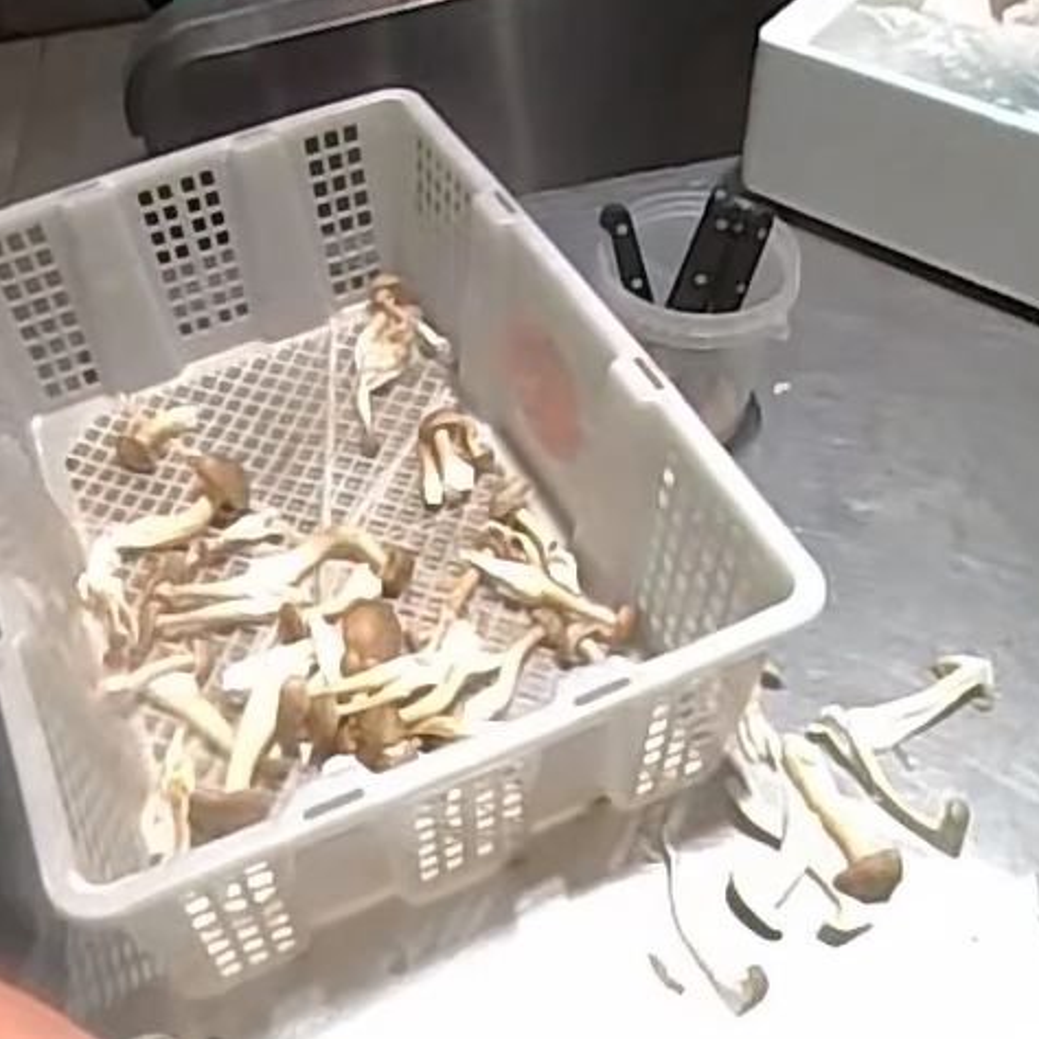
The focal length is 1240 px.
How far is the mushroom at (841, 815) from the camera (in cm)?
61.6
